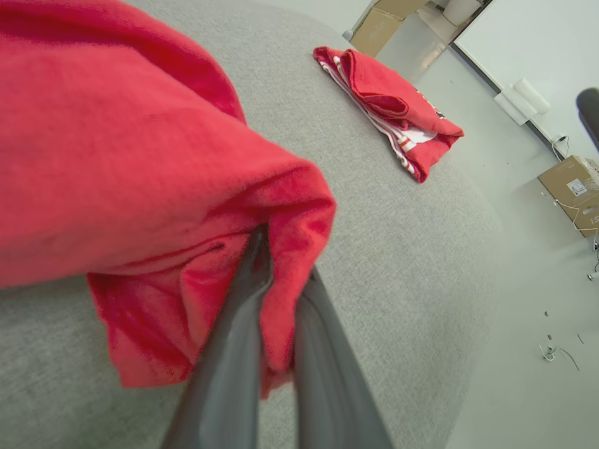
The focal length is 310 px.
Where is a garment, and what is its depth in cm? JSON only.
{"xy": [423, 135], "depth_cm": 35.9}
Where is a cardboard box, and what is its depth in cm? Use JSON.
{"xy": [578, 182], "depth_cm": 228.8}
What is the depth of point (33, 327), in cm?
10.4
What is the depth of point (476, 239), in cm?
33.3
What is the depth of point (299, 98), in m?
0.283
